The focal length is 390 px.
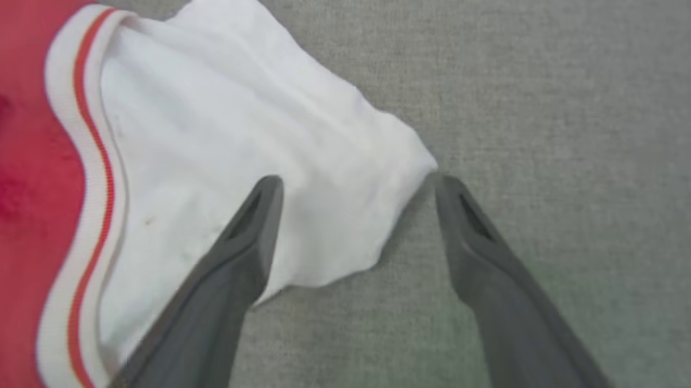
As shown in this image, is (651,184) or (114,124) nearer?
(651,184)

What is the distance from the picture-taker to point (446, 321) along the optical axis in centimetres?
11.5

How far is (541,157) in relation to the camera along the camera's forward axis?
0.12 m

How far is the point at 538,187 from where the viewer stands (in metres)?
0.12

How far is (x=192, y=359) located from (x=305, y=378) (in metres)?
0.06

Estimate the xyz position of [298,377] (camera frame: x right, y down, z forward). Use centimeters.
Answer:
(-1.4, 5.4, 11.8)

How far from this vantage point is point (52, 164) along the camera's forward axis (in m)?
0.14

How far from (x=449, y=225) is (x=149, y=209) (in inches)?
3.80

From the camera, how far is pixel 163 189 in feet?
0.43

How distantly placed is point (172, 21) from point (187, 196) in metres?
0.08

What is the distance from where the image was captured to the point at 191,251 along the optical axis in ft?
0.40

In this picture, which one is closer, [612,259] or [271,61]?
[612,259]

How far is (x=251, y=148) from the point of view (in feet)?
0.42

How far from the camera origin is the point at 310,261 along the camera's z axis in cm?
12.3

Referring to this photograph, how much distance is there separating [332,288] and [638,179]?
10.2cm

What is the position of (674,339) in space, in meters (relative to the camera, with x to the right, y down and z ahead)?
(0.090, 0.040, 0.103)

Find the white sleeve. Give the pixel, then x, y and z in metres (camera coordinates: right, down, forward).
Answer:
(260, 121), at (-0.029, -0.025, 0.131)
